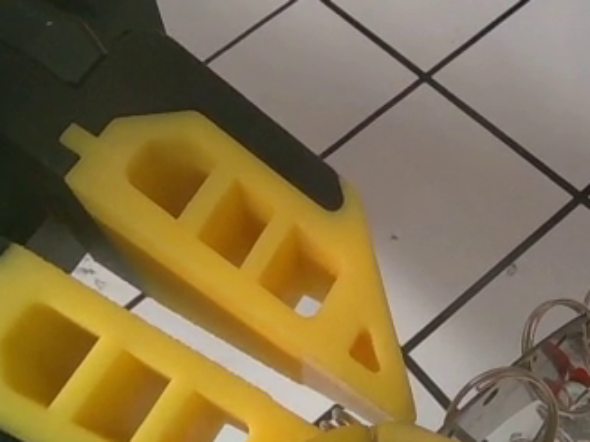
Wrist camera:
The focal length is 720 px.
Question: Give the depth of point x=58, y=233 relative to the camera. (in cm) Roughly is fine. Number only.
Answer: 14

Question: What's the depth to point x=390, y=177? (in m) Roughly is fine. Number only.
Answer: 0.32

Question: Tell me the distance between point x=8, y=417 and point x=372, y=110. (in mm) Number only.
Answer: 272

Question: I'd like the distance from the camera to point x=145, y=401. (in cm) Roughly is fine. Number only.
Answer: 10

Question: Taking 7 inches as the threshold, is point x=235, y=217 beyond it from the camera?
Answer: No

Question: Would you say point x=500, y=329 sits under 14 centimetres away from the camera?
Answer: No

